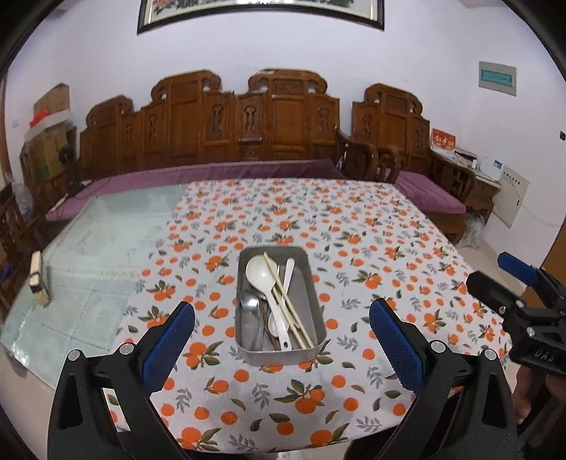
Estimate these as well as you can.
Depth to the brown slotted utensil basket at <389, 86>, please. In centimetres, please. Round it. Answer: no brown slotted utensil basket in this image
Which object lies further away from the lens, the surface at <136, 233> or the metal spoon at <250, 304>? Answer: the surface at <136, 233>
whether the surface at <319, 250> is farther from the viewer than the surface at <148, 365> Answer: yep
